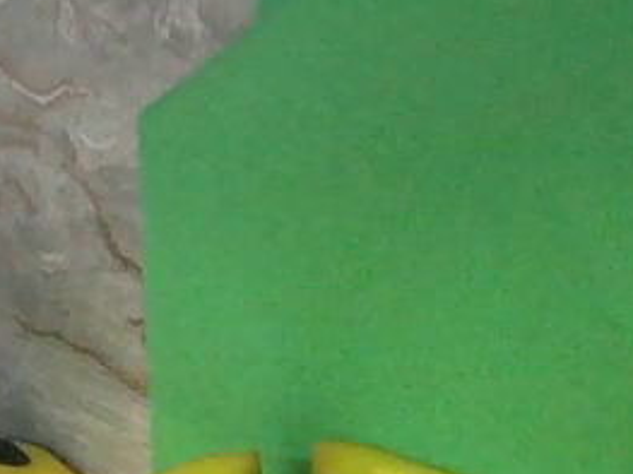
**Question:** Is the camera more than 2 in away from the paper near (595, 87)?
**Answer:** yes

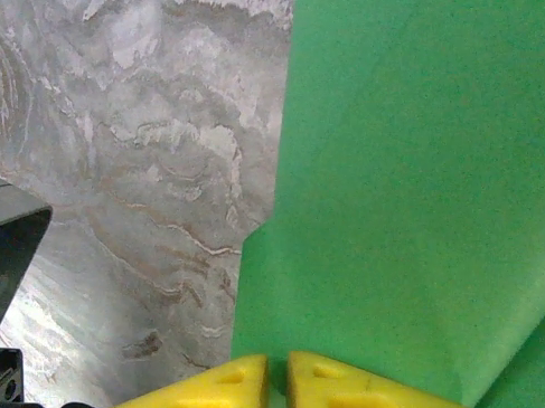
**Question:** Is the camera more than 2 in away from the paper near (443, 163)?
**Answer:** yes

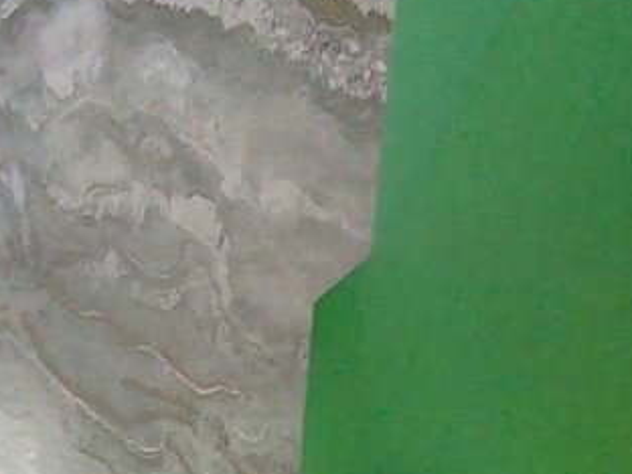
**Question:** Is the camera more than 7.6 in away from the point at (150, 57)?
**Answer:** no

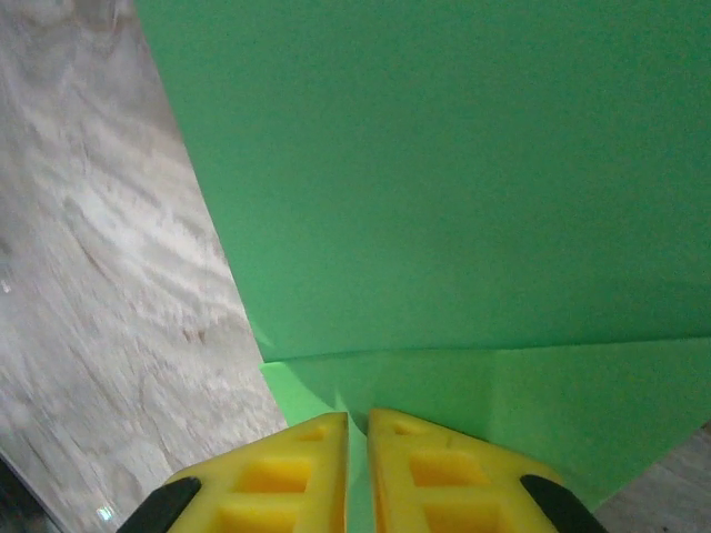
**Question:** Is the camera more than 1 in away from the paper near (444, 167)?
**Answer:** yes

